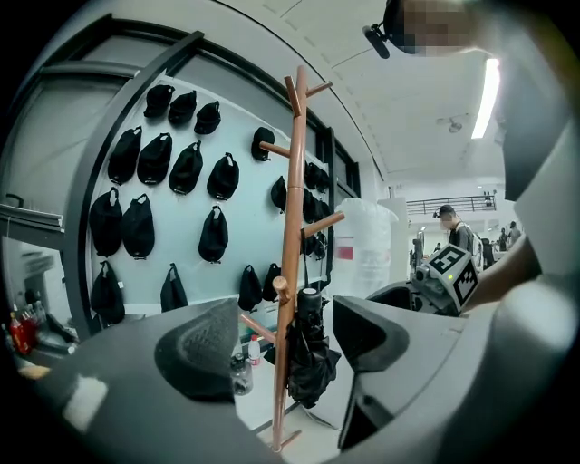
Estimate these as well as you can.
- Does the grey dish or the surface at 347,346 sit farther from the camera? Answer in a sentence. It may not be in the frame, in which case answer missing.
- missing
- Check whether the pole @ 287,309 lies at a greater depth than the surface at 209,258. It may not be in the frame, in which case answer missing.
- no
- i need the depth for the umbrella
Measure in centimetres. Answer in a sentence. It may not be in the frame, in which case answer missing.
- From the look of it, the umbrella is 16.9 cm from the camera.
- What is the distance between the camera and the surface at 239,184, in centimetres? Answer in a sentence.
- The distance between the lens and the surface at 239,184 is 75.5 cm.
